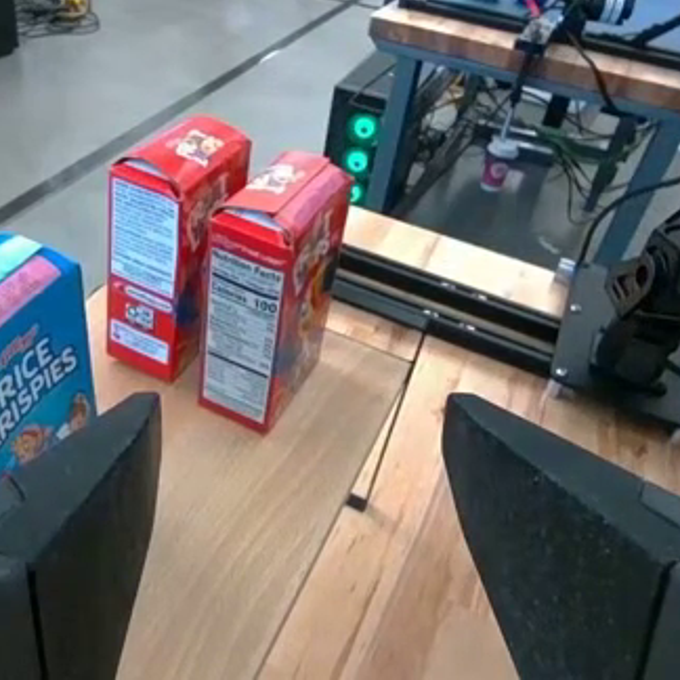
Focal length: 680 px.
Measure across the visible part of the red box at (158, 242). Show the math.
Real size ≈ 13.5 cm
Edge pixels: (125, 361), (194, 119)
Size in pixels = √((194 − 125)² + (361 − 119)²) = 252 px
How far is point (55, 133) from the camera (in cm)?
283.5
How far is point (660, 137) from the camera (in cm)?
142.8
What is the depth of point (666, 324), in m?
0.561
